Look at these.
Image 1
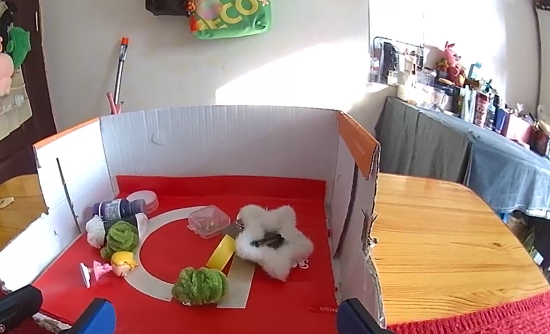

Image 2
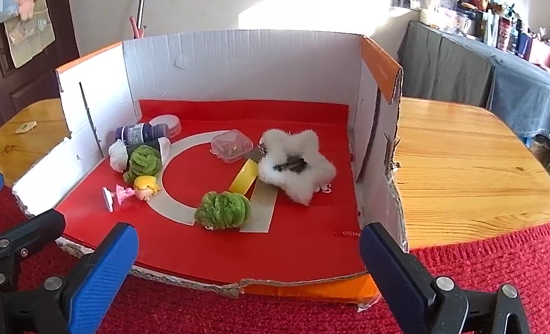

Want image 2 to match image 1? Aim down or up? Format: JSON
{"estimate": "up"}

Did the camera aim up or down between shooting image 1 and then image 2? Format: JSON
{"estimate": "down"}

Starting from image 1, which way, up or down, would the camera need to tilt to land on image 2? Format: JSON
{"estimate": "down"}

